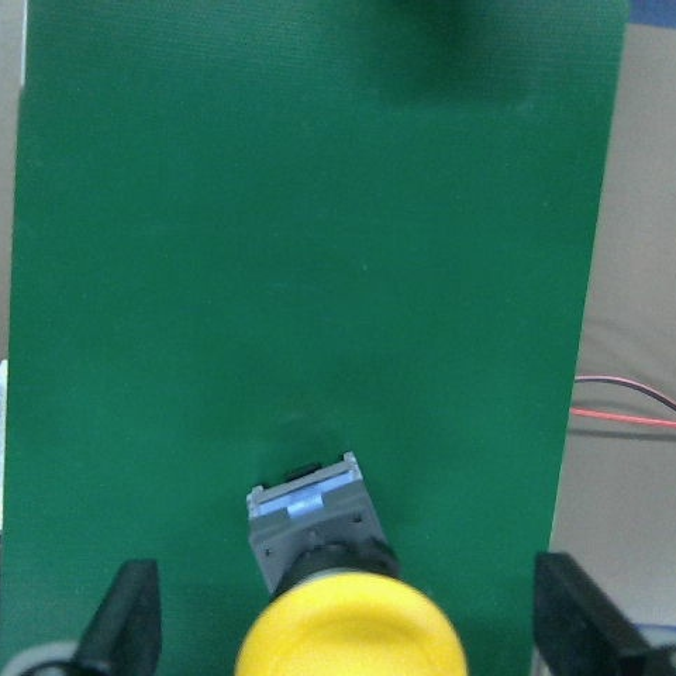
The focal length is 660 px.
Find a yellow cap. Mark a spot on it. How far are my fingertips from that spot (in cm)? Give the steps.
Where the fingertips would meet: at (342, 573), depth ≈ 16.0 cm
Yellow cap: at (345, 623), depth ≈ 13.2 cm
Ahead = object depth - fingertip depth = 13.2 - 16.0 = -2.8 cm
Right of the fingertips ≈ -0.1 cm
Down from the fingertips ≈ 0.0 cm
Straight-line distance = √(ahead² + right² + down²) = √((-2.8)² + (-0.1)² + 0.0²) = 2.8 cm
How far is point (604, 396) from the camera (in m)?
0.25
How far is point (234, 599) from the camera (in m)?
0.18
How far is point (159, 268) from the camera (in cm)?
16.7
